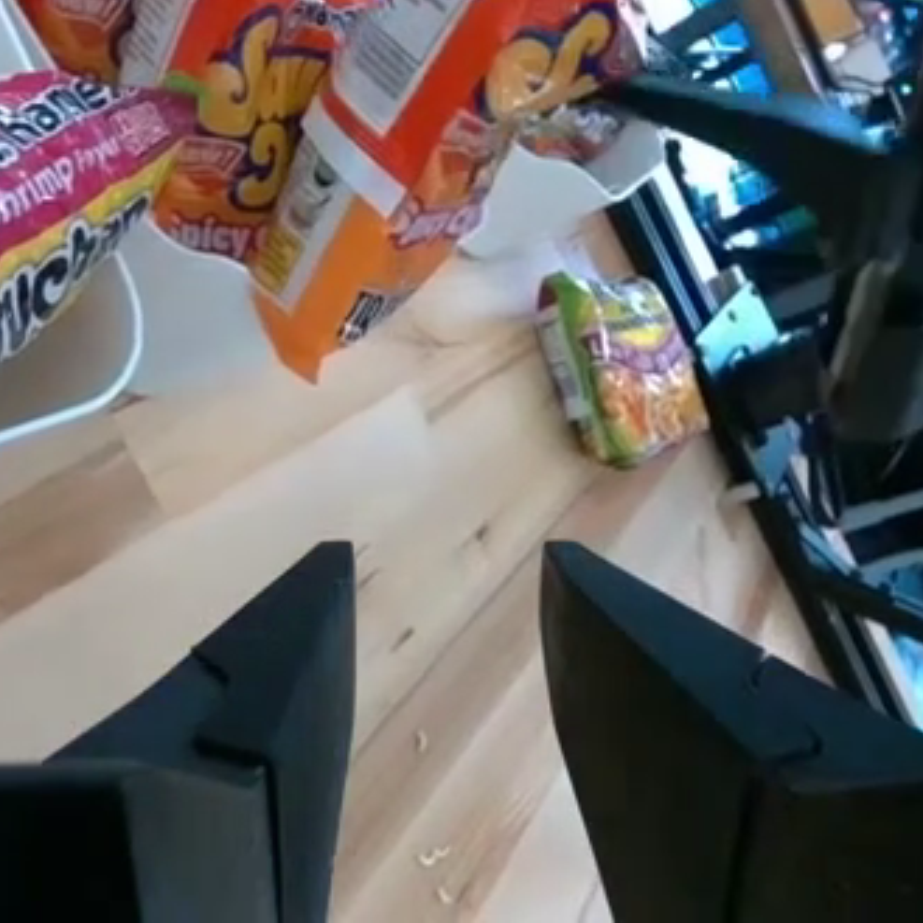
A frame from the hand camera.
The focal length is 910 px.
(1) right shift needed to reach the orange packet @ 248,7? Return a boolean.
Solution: false
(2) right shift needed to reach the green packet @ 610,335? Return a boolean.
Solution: true
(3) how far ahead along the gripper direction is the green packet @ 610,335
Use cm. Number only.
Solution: 38.5
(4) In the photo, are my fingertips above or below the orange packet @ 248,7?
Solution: below
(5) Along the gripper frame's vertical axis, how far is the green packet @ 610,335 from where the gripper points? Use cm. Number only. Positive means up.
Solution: -6.5
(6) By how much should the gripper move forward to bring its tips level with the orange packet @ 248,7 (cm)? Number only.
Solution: 12.8
